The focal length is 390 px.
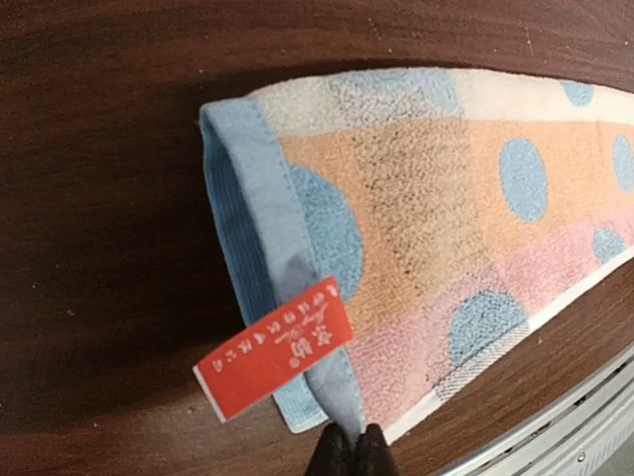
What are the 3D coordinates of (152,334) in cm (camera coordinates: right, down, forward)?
(-6.0, 3.5, 13.0)

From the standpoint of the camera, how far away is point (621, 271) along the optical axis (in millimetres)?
246

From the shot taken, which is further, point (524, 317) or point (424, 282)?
point (524, 317)

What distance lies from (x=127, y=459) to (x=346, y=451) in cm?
10.2

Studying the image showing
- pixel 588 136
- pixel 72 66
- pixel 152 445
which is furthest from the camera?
pixel 588 136

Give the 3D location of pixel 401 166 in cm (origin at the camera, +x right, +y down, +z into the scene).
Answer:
(3.2, -2.8, 14.7)

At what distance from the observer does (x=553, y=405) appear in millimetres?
225

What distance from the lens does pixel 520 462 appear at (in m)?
0.217

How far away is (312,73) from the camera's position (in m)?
0.143

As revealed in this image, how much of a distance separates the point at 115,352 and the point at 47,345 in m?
0.027

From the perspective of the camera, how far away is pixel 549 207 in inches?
7.45

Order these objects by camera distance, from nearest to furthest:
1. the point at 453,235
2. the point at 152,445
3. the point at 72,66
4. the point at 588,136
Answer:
the point at 72,66 → the point at 152,445 → the point at 453,235 → the point at 588,136

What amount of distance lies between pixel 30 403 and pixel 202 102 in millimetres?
130

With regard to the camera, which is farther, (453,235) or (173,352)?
(453,235)

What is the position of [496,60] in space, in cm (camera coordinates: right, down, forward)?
(9.4, -9.5, 17.8)

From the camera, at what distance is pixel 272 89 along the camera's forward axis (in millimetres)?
124

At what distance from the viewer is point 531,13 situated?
0.615ft

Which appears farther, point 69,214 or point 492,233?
point 492,233

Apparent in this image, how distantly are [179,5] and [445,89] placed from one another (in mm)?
114

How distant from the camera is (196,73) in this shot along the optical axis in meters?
0.128

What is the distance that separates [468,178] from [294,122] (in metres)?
0.083

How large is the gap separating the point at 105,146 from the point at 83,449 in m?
0.115

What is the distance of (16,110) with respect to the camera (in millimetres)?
105
